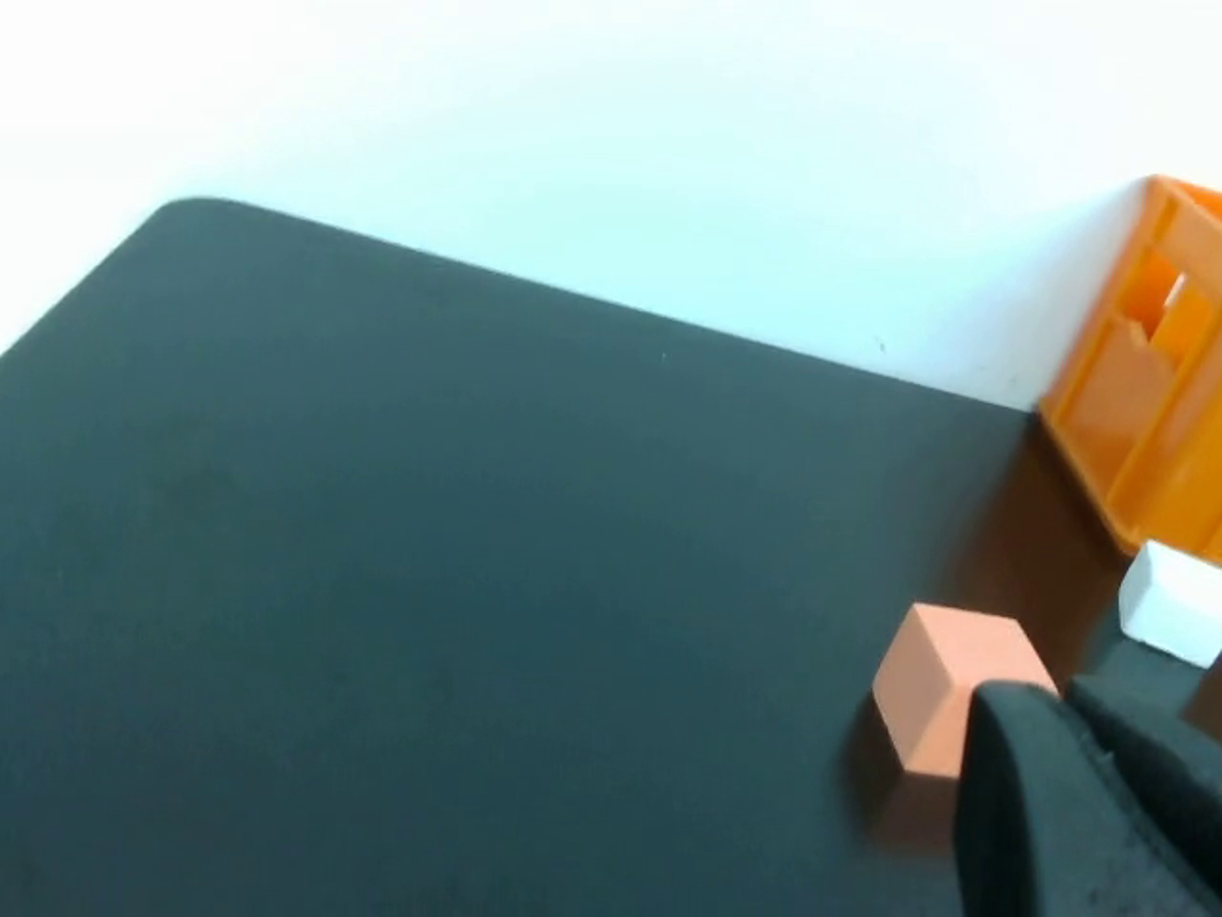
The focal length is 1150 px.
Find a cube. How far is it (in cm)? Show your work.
Location: (948, 650)
Endpoints: (888, 732), (1014, 621)
Size in pixels = √((1014 - 888)² + (732 - 621)²) = 168 px
Physical size ≈ 5.3 cm
Distance = focal length · physical size / size in pixels = 1150 · 5.3 / 168 = 36.3 cm
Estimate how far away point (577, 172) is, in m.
0.564
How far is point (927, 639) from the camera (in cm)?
35.2
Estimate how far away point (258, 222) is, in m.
0.567
